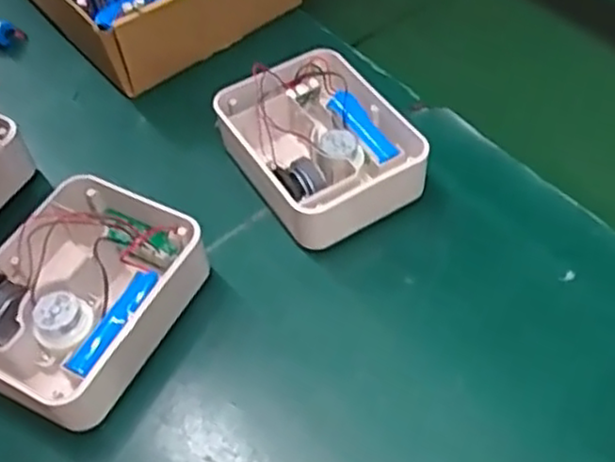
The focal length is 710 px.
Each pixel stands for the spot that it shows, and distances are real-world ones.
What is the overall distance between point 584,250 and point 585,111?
0.170 metres

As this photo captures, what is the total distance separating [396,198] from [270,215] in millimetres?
83

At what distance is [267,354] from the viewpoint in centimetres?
41.3

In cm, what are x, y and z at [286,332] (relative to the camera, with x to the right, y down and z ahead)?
(-1.2, 5.9, 42.1)

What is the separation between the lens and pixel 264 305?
431mm

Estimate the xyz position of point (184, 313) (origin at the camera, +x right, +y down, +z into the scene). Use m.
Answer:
(-0.072, 0.048, 0.427)

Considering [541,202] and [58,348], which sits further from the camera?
[541,202]

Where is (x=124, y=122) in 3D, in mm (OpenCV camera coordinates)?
(-136, -82, 548)

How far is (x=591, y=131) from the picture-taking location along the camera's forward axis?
55.8 centimetres

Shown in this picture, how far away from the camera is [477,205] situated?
46.2 cm

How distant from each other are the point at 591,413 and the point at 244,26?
0.387 m

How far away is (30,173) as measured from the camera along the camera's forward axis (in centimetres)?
50.3

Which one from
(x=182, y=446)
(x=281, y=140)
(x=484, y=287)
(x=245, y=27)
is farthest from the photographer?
(x=245, y=27)

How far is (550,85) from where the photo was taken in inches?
22.61

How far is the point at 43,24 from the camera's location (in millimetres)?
607

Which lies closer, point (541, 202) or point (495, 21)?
point (541, 202)

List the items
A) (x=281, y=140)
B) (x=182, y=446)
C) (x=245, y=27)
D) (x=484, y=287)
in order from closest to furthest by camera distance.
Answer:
(x=182, y=446)
(x=484, y=287)
(x=281, y=140)
(x=245, y=27)

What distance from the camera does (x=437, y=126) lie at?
1.638 feet

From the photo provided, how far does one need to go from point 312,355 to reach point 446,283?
0.312 feet

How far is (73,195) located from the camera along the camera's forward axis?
44.3 centimetres

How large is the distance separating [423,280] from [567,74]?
25.7 cm

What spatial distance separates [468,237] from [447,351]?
0.077 metres

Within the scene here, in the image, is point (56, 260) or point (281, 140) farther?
point (281, 140)
